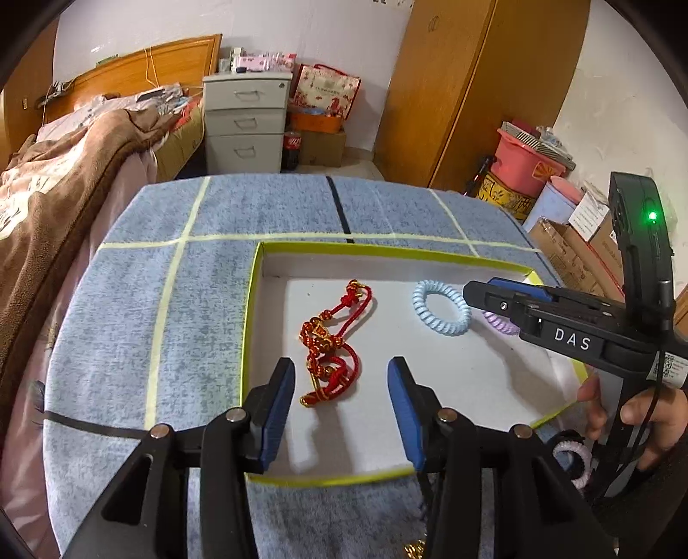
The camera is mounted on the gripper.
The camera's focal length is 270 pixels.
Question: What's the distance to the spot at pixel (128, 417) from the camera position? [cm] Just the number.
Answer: 10.8

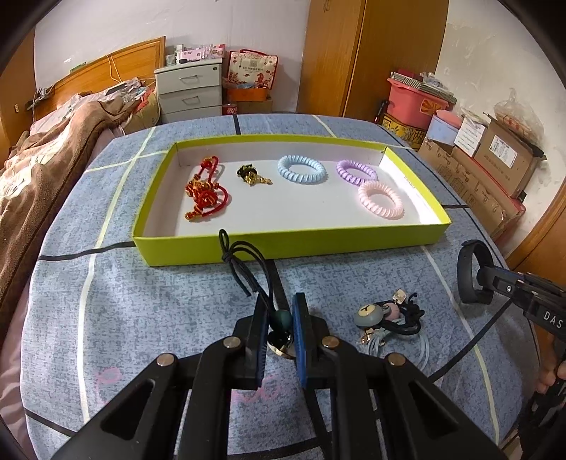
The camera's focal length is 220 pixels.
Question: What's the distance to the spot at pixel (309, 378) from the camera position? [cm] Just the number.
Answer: 6.1

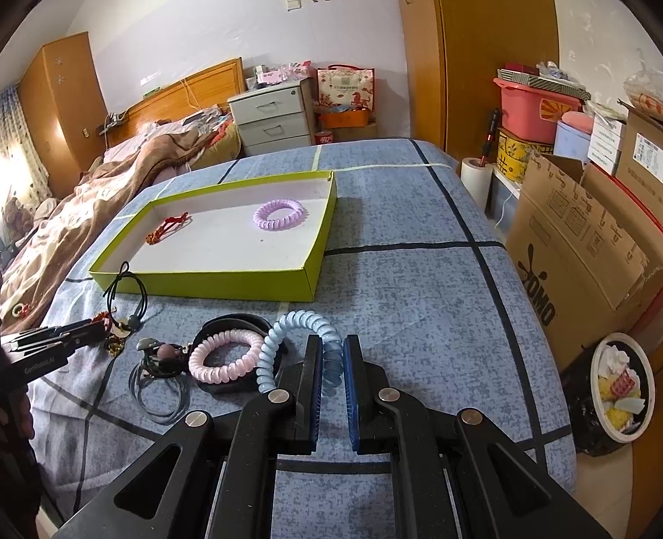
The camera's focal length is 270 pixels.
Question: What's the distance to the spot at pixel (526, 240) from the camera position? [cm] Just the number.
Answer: 55.7

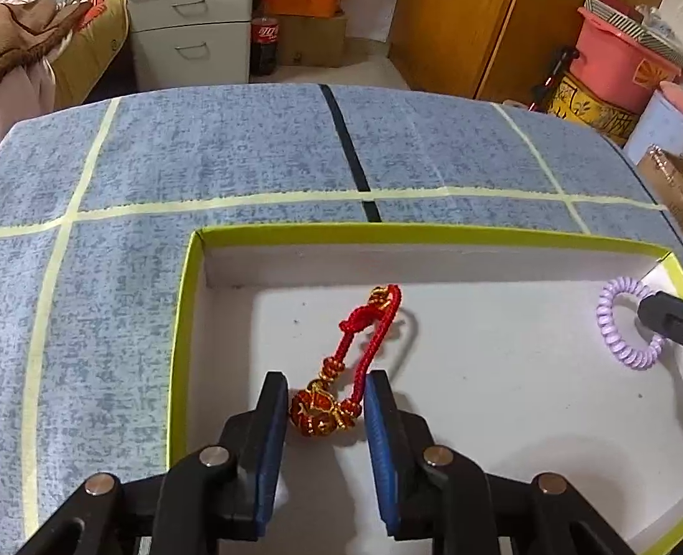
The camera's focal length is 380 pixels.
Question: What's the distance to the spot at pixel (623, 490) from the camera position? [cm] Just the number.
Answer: 12.1

